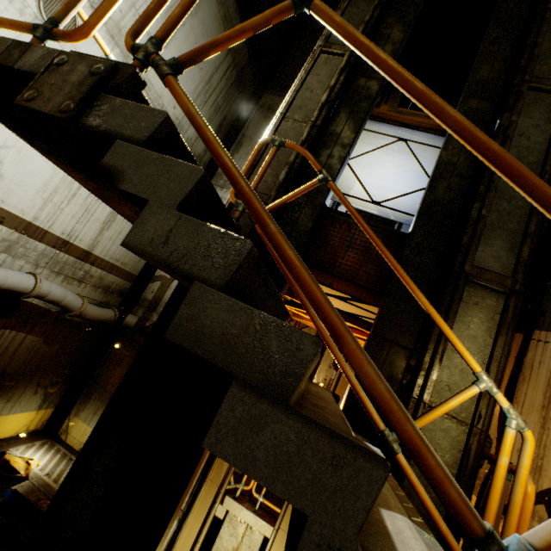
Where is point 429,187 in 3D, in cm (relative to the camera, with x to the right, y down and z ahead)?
(217, -125, 389)

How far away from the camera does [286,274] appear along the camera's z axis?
300cm

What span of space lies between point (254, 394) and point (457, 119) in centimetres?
152

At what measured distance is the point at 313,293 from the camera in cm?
114

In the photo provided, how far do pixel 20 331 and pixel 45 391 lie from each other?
283 centimetres

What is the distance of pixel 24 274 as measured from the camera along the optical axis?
251 inches

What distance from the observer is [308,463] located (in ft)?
2.77

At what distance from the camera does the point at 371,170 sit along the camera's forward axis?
6152mm

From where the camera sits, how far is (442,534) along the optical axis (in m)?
2.15

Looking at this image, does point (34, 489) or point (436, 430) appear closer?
point (436, 430)

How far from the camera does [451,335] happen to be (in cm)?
257

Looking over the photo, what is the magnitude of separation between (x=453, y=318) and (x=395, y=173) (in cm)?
401

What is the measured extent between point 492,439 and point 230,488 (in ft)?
21.5

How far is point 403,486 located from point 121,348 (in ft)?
34.9

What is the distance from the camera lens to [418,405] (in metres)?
2.77

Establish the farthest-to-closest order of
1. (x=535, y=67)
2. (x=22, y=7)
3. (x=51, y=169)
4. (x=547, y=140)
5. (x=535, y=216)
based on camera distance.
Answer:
(x=51, y=169), (x=22, y=7), (x=535, y=67), (x=547, y=140), (x=535, y=216)

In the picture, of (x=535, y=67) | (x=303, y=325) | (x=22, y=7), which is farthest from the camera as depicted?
(x=303, y=325)

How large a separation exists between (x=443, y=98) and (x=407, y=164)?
9.61 meters

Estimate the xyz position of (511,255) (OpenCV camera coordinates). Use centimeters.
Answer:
(270, -23, 315)

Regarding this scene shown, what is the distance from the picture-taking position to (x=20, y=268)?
23.6ft

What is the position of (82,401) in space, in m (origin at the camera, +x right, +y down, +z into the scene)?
(-7.08, 4.62, 10.09)

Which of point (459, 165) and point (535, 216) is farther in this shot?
point (459, 165)

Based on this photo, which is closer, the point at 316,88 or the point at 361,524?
the point at 361,524
